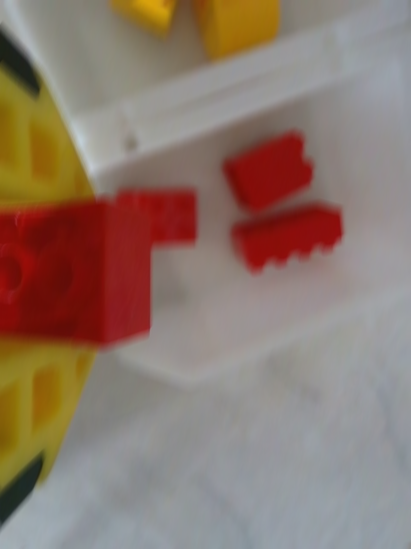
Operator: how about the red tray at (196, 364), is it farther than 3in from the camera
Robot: yes
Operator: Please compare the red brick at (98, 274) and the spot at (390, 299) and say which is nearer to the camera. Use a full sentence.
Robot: Of the red brick at (98, 274) and the spot at (390, 299), the camera is closer to the red brick at (98, 274).
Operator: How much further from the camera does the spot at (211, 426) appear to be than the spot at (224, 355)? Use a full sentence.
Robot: The difference in camera distance, the spot at (211, 426) minus the spot at (224, 355), is 4.3in.
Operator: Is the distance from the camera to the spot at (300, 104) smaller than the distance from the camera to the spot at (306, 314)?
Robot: no
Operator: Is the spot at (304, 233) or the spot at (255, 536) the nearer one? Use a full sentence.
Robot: Between the spot at (304, 233) and the spot at (255, 536), the lens is nearest to the spot at (304, 233).
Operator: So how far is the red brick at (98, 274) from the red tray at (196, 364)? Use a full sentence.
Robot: Between the red brick at (98, 274) and the red tray at (196, 364), the distance is 4.4in.
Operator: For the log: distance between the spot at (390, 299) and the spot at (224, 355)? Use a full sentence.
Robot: In the real scene, the spot at (390, 299) and the spot at (224, 355) are separated by 3.6in, point to point.
